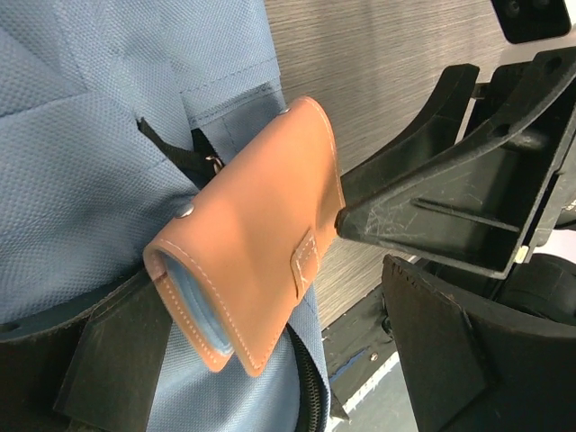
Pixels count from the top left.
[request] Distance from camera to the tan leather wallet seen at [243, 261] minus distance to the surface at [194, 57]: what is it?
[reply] -2.1 centimetres
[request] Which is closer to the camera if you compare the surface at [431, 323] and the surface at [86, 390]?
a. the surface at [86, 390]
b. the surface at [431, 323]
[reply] a
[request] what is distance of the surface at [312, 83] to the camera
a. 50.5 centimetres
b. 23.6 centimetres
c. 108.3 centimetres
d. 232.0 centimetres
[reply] b
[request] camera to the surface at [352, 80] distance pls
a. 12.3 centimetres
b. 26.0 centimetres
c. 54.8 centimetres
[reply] b
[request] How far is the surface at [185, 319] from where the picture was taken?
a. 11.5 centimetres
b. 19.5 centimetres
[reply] a
